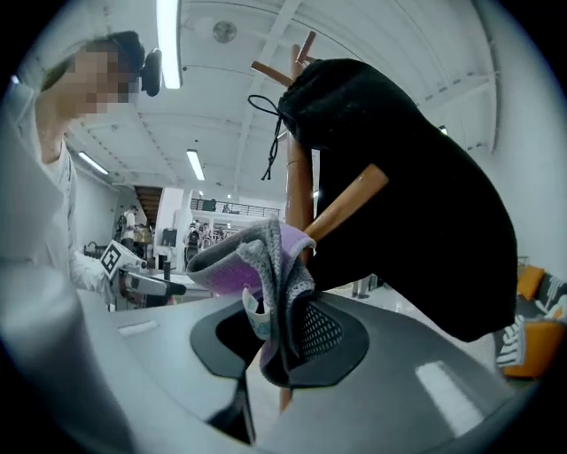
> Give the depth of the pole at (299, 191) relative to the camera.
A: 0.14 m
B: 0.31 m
A
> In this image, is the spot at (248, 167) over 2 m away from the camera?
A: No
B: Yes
B
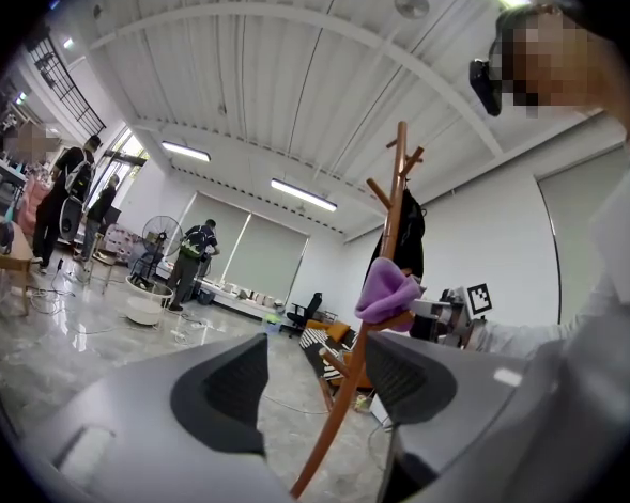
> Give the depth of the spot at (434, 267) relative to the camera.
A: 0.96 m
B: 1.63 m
B
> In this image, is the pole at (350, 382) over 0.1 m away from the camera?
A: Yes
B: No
A
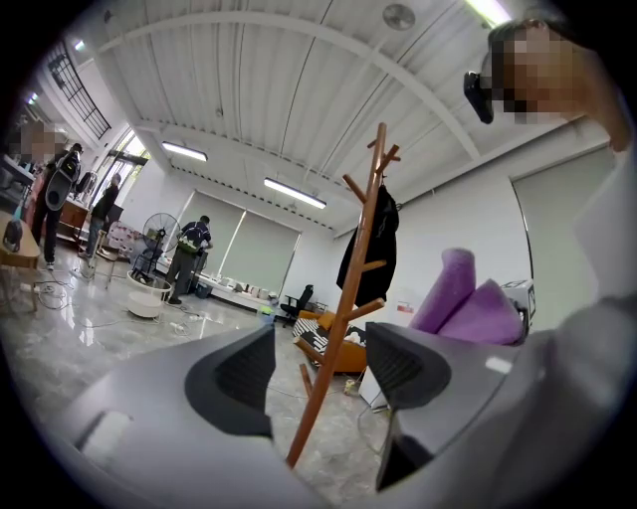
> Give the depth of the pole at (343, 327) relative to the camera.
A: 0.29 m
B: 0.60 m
A
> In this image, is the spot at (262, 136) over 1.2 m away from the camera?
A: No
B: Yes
B
